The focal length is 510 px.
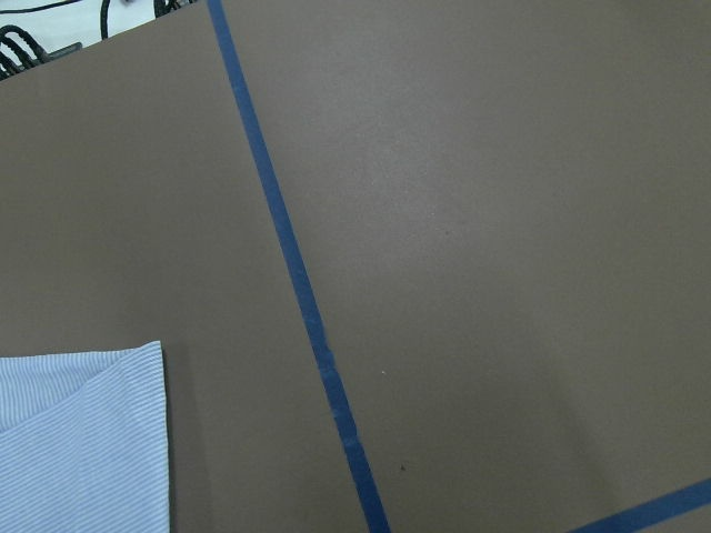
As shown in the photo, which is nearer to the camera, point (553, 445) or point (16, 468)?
point (553, 445)

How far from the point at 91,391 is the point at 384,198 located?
0.202m

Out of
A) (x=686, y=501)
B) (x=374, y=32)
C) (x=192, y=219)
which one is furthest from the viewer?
(x=374, y=32)

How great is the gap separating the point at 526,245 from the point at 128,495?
25.2 centimetres

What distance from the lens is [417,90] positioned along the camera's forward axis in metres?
0.329

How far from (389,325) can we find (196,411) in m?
0.118

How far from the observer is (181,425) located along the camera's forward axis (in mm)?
285

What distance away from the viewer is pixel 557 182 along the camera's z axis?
0.298 m

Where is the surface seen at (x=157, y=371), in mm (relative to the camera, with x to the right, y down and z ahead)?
(-111, 59, 287)

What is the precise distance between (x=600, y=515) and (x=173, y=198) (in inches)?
11.70

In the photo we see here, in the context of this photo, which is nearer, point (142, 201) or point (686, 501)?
point (686, 501)

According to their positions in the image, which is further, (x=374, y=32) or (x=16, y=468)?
(x=374, y=32)

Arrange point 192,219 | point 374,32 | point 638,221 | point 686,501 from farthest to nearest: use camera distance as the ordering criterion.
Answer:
point 374,32 > point 192,219 > point 638,221 > point 686,501

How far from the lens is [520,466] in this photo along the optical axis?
256 millimetres

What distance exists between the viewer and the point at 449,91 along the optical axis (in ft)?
1.068

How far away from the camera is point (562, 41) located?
1.068 feet

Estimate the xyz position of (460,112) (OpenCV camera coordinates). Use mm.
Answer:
(65, -95, 320)

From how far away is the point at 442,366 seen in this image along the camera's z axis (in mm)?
276

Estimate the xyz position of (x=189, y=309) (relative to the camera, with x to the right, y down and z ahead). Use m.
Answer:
(-0.099, 0.026, 0.305)

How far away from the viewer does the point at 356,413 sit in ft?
0.900

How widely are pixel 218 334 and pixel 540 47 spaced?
0.268m

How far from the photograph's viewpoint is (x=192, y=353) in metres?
0.296

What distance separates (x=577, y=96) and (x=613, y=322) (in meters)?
0.140
